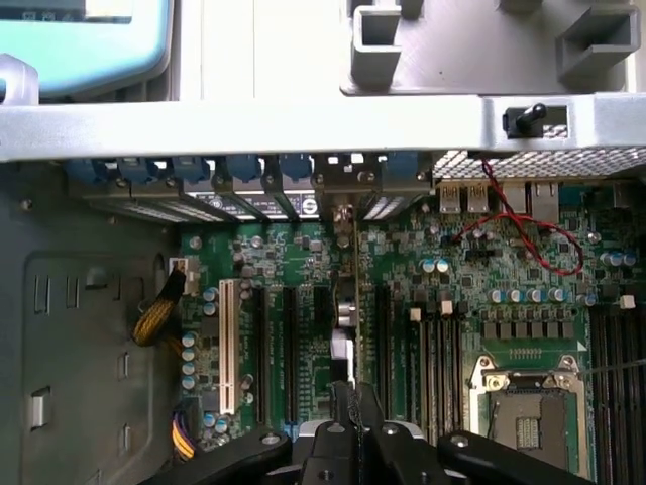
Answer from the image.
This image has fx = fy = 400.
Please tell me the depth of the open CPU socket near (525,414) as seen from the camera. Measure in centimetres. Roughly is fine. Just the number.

26

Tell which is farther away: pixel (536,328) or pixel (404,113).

pixel (536,328)

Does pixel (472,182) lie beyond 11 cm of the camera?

yes

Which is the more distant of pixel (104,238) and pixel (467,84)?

pixel (467,84)

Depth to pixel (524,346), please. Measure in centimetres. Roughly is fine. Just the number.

26

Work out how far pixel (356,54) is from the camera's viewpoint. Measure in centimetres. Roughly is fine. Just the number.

26

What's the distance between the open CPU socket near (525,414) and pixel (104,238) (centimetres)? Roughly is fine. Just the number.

28

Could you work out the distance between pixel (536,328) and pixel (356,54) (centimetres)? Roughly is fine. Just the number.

21

